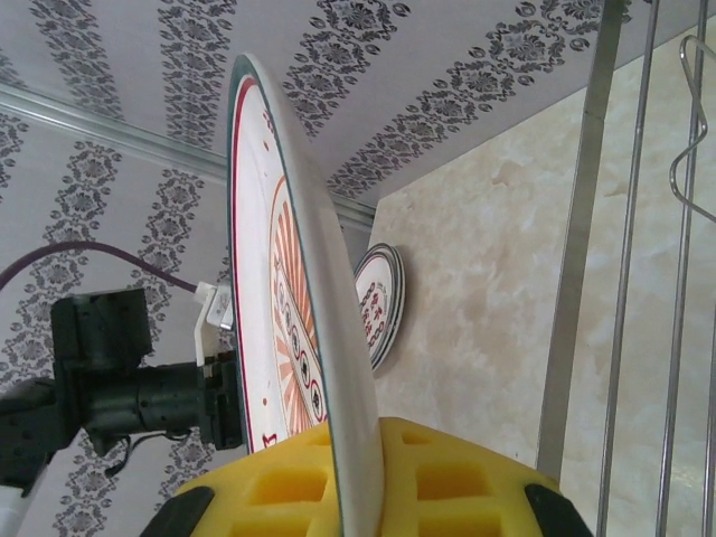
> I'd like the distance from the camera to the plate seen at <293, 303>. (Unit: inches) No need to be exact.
6
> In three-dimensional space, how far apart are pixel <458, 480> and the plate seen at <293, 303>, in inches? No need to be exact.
4
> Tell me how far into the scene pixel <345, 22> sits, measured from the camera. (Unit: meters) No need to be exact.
0.39
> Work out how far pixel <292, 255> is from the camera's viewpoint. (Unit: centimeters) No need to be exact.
14
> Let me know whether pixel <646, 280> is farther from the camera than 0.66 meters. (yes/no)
No.
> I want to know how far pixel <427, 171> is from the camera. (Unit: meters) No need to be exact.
0.64
